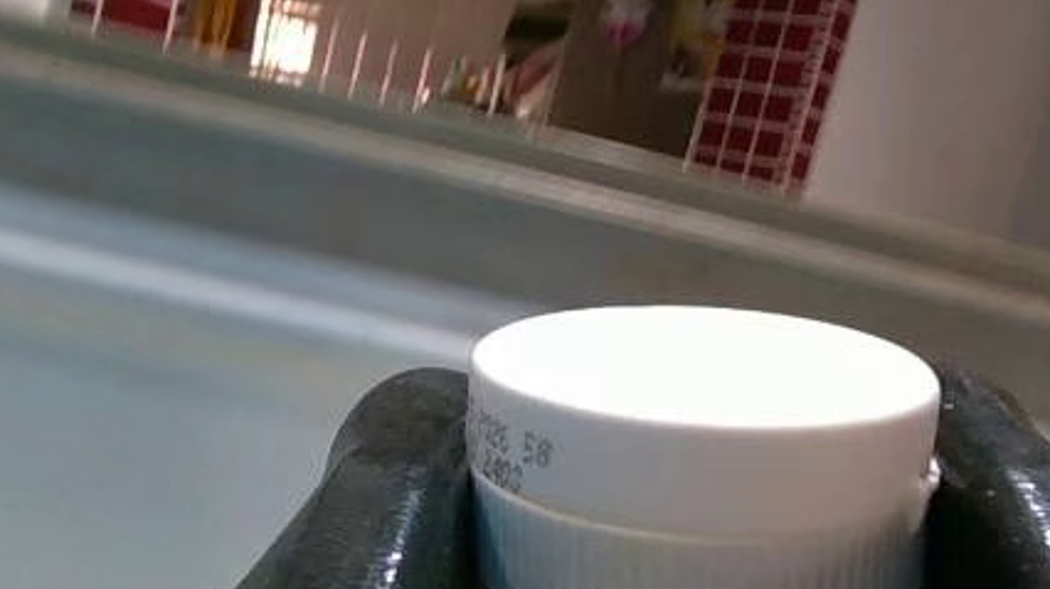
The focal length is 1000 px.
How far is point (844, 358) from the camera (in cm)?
7.7
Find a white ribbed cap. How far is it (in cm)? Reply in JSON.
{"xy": [706, 479], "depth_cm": 6.3}
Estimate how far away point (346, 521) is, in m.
0.067
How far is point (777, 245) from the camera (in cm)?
19.9
